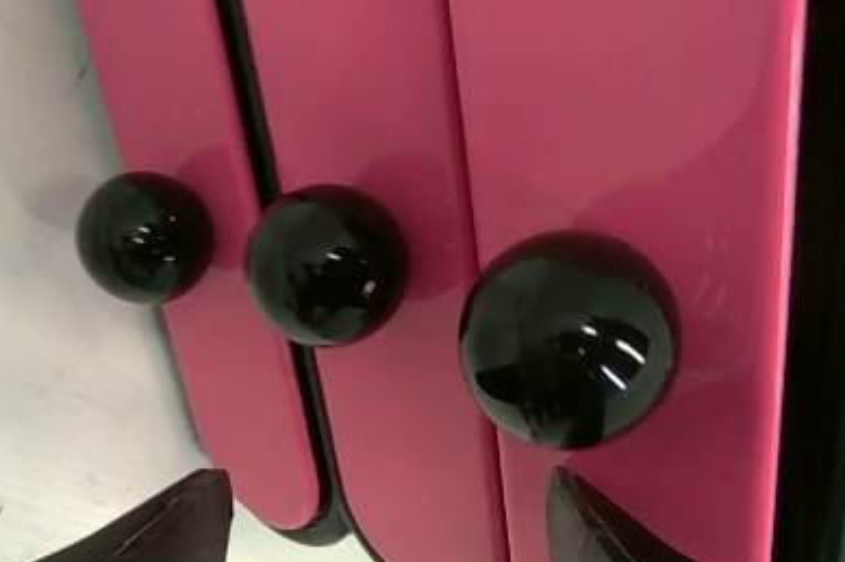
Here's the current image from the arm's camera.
How wide is the black knob @ (568,350), for grasping purposes?
=> around 0.031 meters
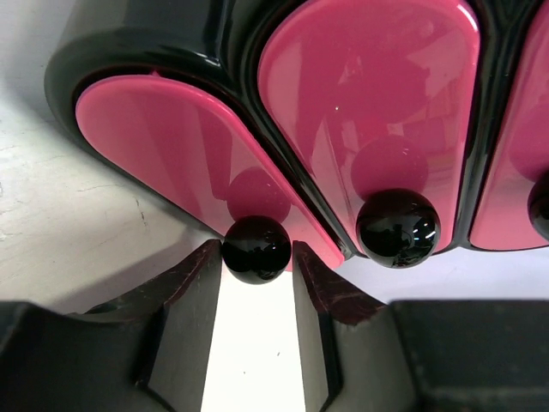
How wide is the knob @ (397,222), for grasping purposes?
=> around 0.029 meters
